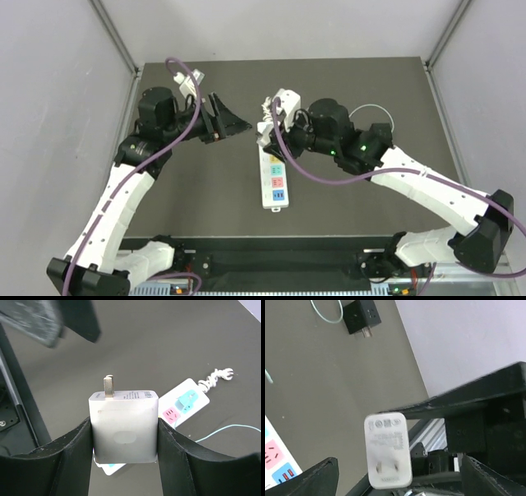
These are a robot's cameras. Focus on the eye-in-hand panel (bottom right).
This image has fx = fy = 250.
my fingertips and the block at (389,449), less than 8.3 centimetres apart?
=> Yes
